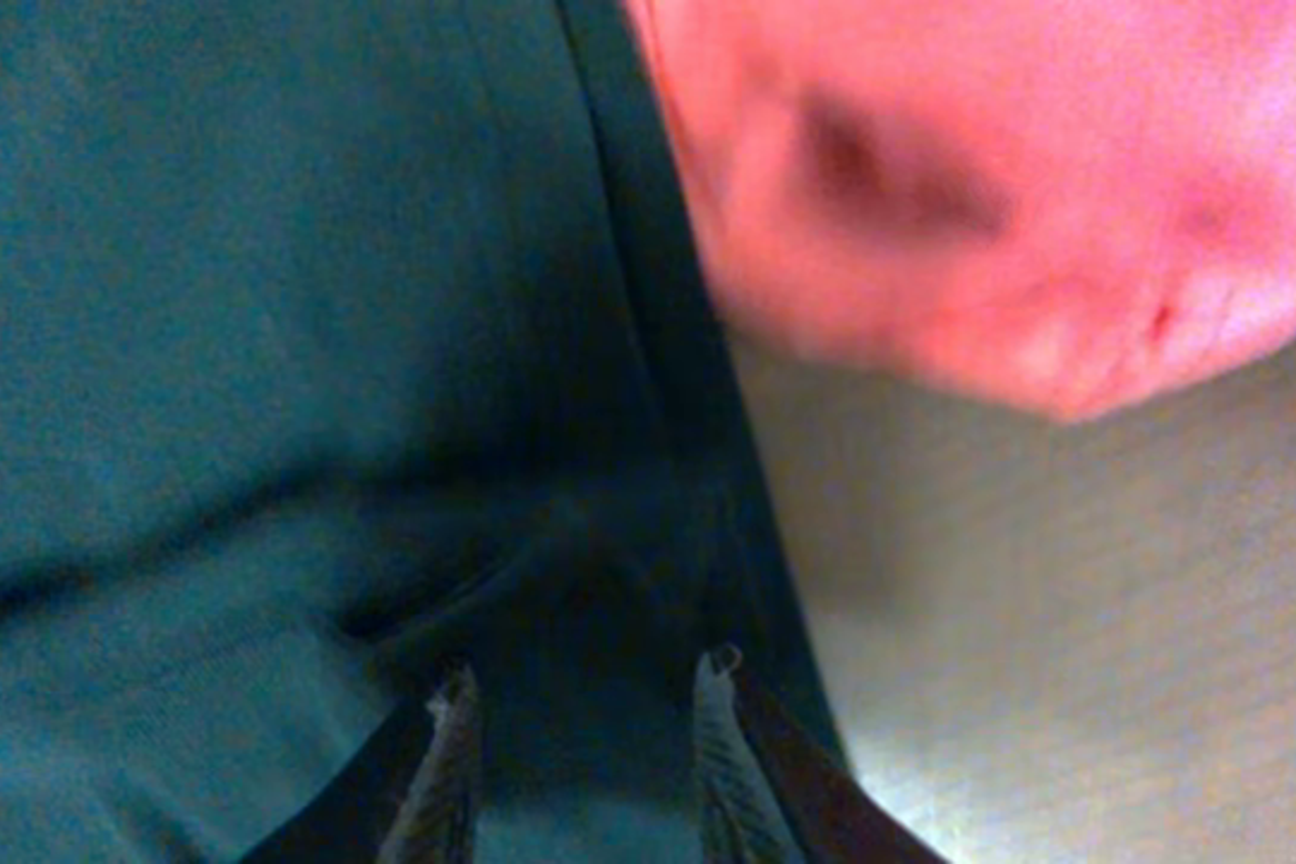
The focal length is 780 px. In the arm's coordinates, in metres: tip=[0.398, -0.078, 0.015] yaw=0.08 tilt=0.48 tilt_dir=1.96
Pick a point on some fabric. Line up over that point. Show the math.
Fabric: pixel (286, 430)
Where the gripper would land: (605, 660)
Offset right in the picture ≈ -0.053 m
Offset up in the picture ≈ 0.035 m
Picture right, in the arm's axes = (cos(yaw), sin(yaw)) = (cos(0.08), sin(0.08)) = (0.997, 0.080)
Picture up, in the arm's axes = (-sin(yaw), cos(yaw)) = (-0.080, 0.997)
Move = offset right × picture right + offset up × picture up = -0.053 × (0.997, 0.080) + 0.035 × (-0.080, 0.997) = (-0.056, 0.031) m
New position = tip + move = (0.398, -0.078) + (-0.056, 0.031) = (0.342, -0.047) m
Length of the move = √((-0.056)² + 0.031²) = 0.064 m
Lined up to begin with (within 0.02 m)? 0.064 ≥ 0.02, so no
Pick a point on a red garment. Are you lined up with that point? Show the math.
Red garment: pixel (1023, 188)
Where the gripper would land: (605, 660)
Offset right in the picture ≈ 0.052 m
Offset up in the picture ≈ 0.064 m
Picture right, in the arm's axes = (cos(yaw), sin(yaw)) = (cos(0.08), sin(0.08)) = (0.997, 0.080)
Picture up, in the arm's axes = (-sin(yaw), cos(yaw)) = (-0.080, 0.997)
Move = offset right × picture right + offset up × picture up = 0.052 × (0.997, 0.080) + 0.064 × (-0.080, 0.997) = (0.047, 0.068) m
New position = tip + move = (0.398, -0.078) + (0.047, 0.068) = (0.445, -0.010) m
Length of the move = √(0.047² + 0.068²) = 0.083 m
Lined up (within 0.02 m)? 0.083 ≥ 0.02, so no
